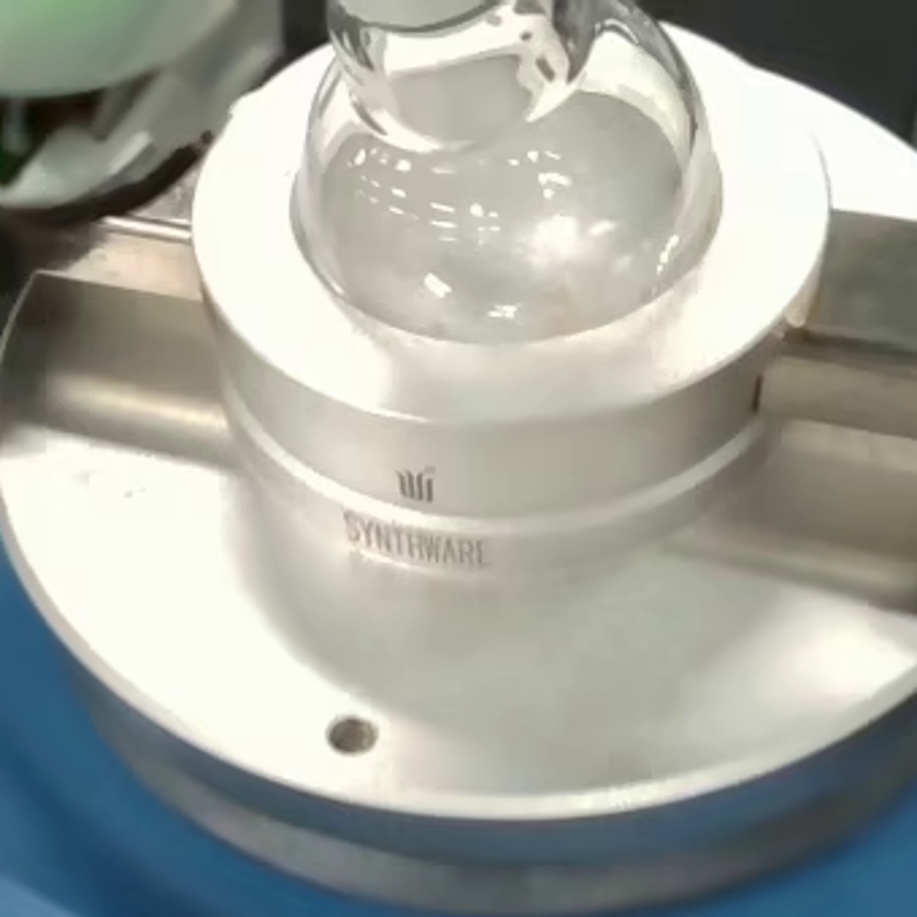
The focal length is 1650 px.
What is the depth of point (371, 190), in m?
0.193
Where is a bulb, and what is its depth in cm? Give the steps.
Position in the image: (507, 182)
Endpoints: (301, 171), (715, 171)
Apparent size = 715 - 301 = 414 px
Physical size ~ 4.9 cm
Depth = focal length * physical size / apparent size = 1650 * 4.9 / 414 = 19.5 cm
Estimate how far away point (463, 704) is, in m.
0.194
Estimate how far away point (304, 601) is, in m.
0.204
